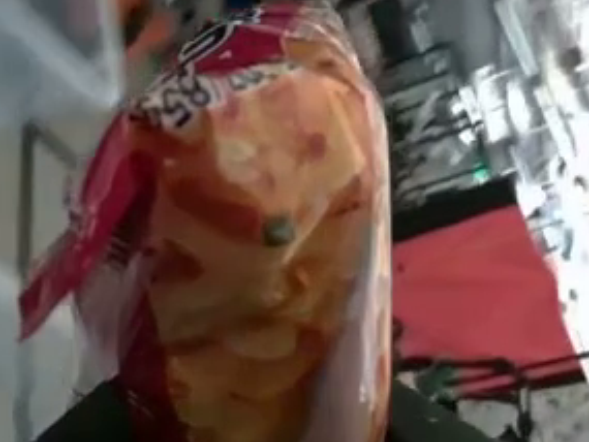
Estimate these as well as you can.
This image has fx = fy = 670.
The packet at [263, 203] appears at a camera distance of 0.07 m.
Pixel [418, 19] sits 5.12 m from the camera.
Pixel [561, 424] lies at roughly 4.39 m from the camera.
